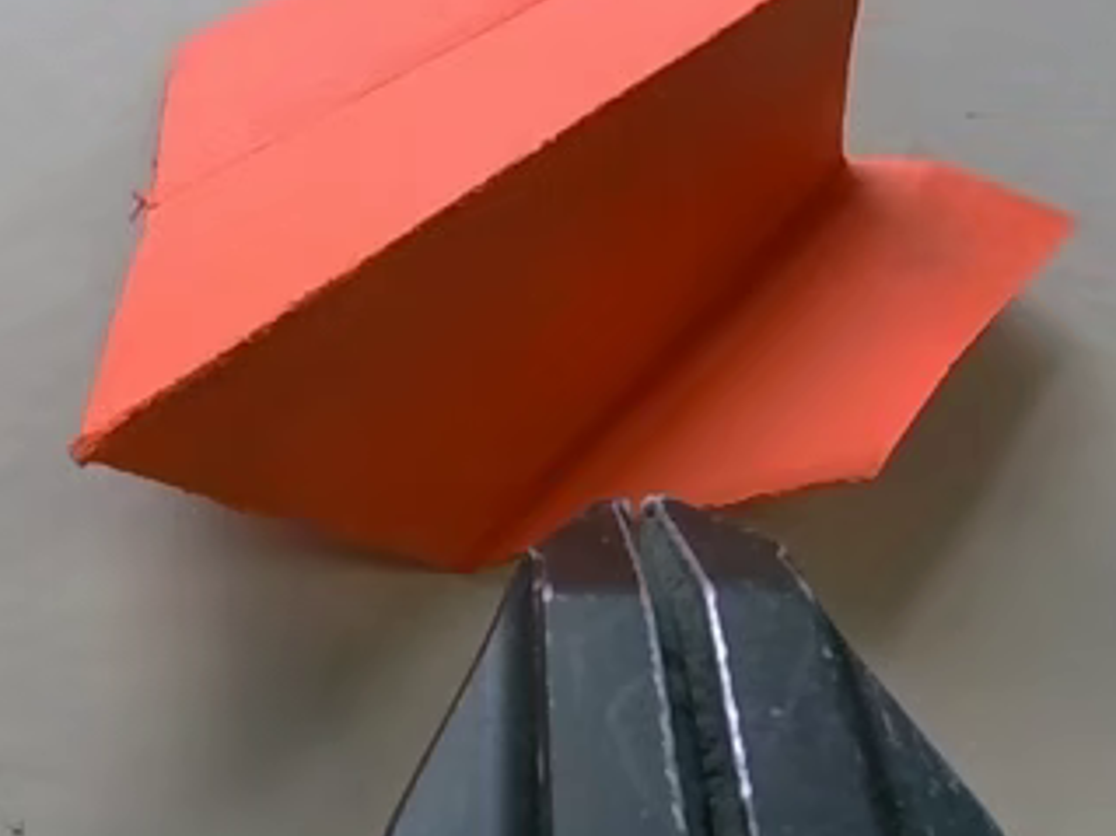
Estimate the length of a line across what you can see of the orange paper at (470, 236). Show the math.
Real size: about 11.5 cm
Edges: (149, 211), (1021, 279)
Size in the image = sqrt((1021 - 149)^2 + (279 - 211)^2) = 875 px
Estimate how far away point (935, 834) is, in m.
0.064
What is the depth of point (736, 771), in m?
0.064
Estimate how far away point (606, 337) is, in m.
0.154
